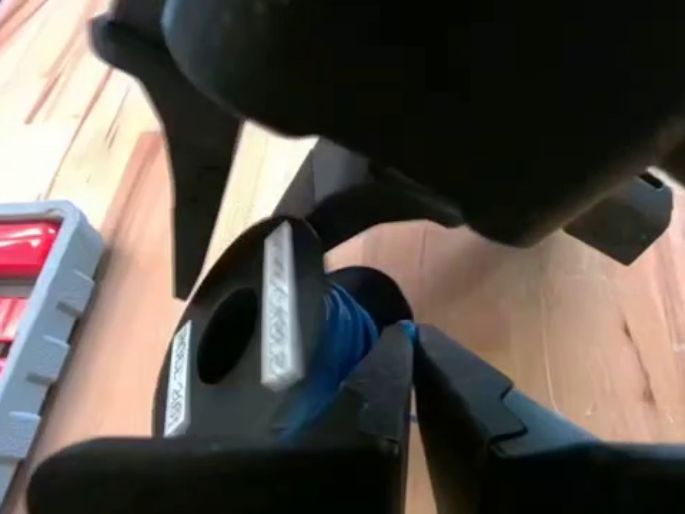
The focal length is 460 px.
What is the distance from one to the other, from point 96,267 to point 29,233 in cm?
2.9

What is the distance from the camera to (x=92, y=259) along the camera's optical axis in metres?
0.19

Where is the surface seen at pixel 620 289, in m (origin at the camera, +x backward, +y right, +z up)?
(-0.137, 0.085, -0.010)

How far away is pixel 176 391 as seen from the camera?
0.12m

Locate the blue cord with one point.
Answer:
(346,331)

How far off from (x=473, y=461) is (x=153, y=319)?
5.95 inches

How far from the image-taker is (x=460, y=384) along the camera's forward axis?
2.72 inches

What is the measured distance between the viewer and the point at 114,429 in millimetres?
164

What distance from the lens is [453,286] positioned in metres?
0.15

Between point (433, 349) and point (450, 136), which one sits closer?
point (450, 136)

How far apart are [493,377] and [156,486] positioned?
0.05 m

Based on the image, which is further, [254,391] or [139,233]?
[139,233]

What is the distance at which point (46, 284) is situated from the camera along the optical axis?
172 millimetres

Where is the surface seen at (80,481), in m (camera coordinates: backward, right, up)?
(-0.037, -0.021, -0.018)

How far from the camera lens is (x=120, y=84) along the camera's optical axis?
265 mm

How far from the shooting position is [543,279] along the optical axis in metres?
0.14

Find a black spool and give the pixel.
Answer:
[236, 350]

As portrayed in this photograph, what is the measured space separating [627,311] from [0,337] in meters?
0.22

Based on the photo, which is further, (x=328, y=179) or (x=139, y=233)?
(x=139, y=233)
